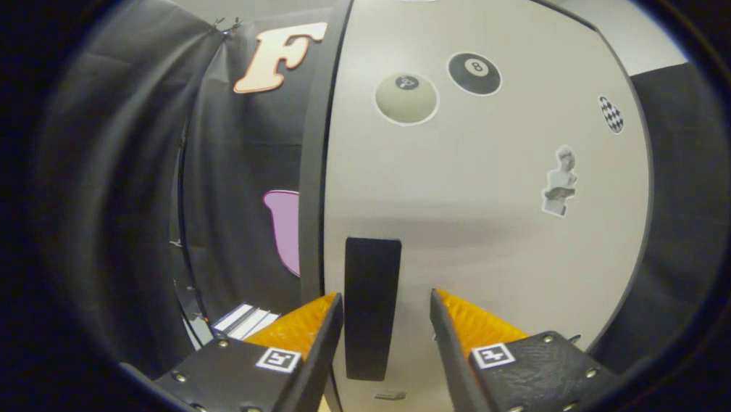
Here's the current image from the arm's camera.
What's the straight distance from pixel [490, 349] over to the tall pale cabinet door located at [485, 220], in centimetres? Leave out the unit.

10.2

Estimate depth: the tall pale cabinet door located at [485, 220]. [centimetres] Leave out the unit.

14.2

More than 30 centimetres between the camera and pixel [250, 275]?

yes

